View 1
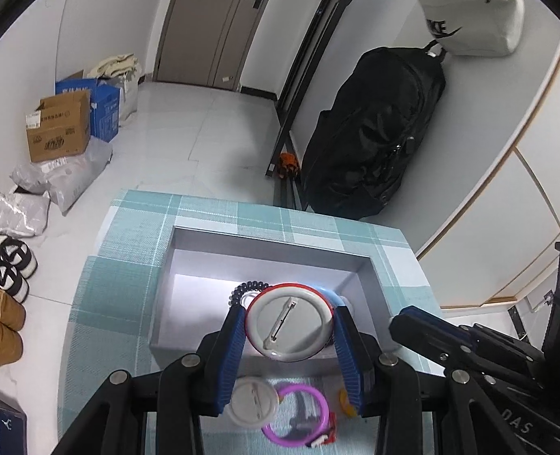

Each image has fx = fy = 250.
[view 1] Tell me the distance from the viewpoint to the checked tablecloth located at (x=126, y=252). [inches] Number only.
8.4
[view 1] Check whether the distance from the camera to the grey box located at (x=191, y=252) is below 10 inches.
yes
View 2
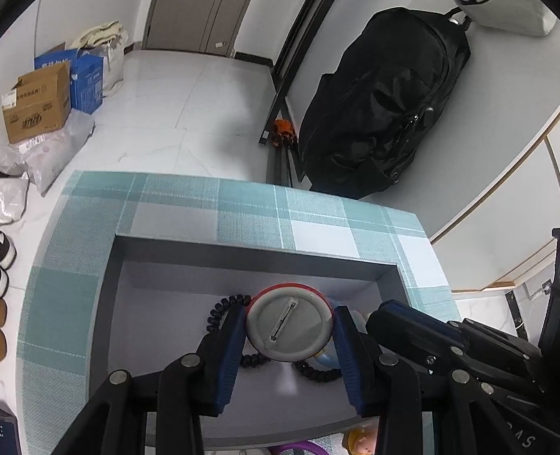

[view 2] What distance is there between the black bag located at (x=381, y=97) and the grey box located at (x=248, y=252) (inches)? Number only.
13.9
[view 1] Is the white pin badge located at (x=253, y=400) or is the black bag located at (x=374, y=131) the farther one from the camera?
black bag
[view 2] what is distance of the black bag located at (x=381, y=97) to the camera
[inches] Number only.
13.3
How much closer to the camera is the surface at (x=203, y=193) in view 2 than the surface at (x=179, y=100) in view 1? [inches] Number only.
55.4
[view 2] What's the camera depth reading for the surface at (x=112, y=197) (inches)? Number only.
7.3
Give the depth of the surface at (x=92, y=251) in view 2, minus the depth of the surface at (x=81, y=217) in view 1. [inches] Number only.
-20.9
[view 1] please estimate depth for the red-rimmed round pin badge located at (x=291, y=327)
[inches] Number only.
4.1
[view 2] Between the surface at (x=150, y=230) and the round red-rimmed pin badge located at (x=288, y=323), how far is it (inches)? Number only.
5.5
